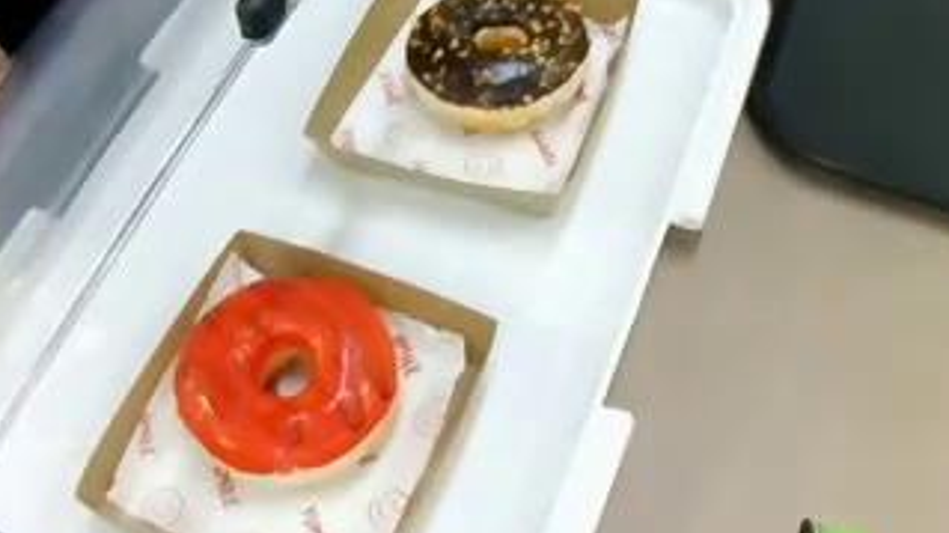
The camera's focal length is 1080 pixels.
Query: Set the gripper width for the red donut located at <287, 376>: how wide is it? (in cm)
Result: 9.3
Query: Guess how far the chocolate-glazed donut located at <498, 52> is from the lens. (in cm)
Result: 52.2
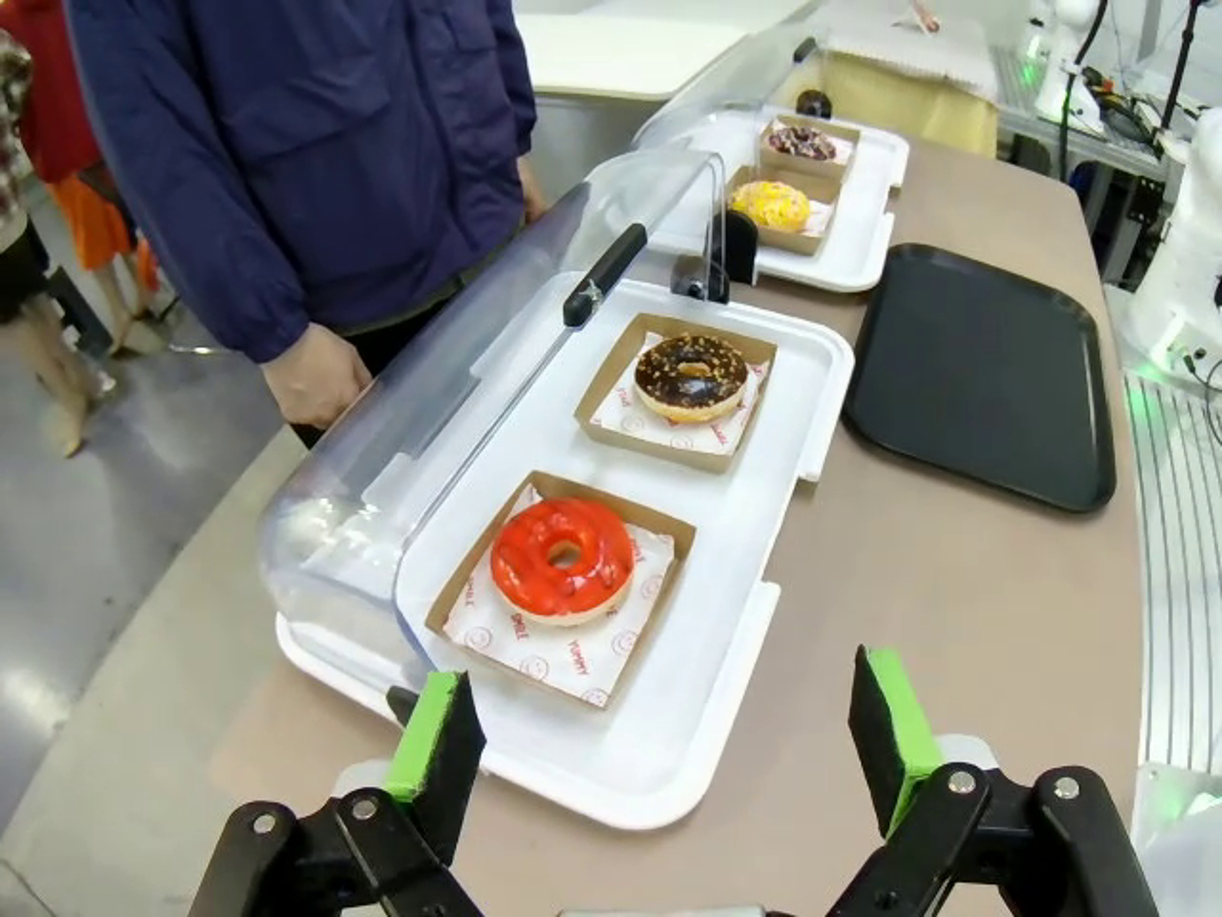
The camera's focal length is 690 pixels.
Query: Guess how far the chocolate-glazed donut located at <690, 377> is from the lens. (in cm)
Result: 54.6
